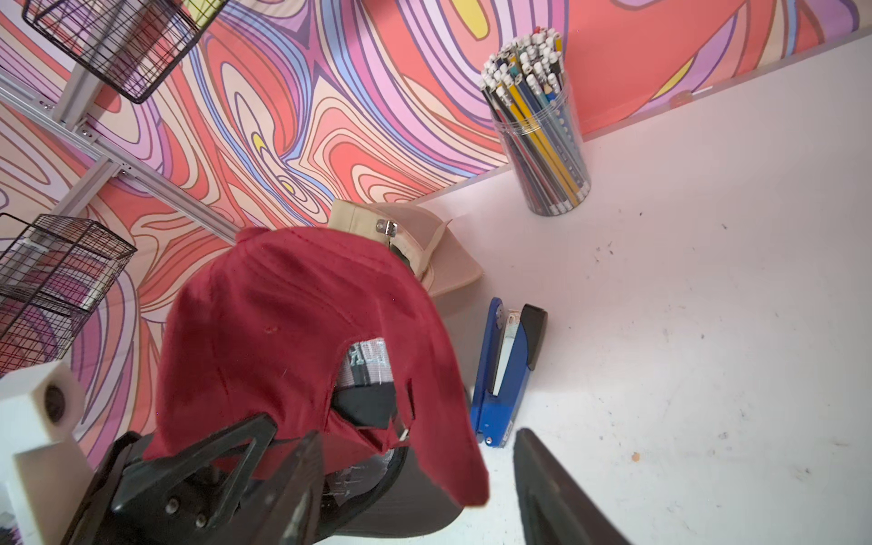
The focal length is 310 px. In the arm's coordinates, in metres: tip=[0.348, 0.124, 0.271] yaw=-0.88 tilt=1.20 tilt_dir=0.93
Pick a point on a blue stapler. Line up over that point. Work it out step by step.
Blue stapler: at (516, 328)
Spot straight below the gripper: (574, 502)
Offset right in the picture: about -0.016 m
Offset up in the picture: about 0.153 m
Picture right, in the arm's axes = (cos(yaw), sin(yaw)) = (cos(-0.88), sin(-0.88)) = (0.637, -0.771)
Picture up, in the arm's axes = (-sin(yaw), cos(yaw)) = (0.771, 0.637)
Move = offset right * picture right + offset up * picture up = -0.016 * (0.637, -0.771) + 0.153 * (0.771, 0.637) = (0.108, 0.110) m
Goal = tip + move = (0.348, 0.124) + (0.108, 0.110) = (0.456, 0.234) m
Length of the move = sqrt(0.108^2 + 0.110^2) = 0.154 m
Lined up before moving (within 0.02 m)? 0.154 >= 0.02, so no
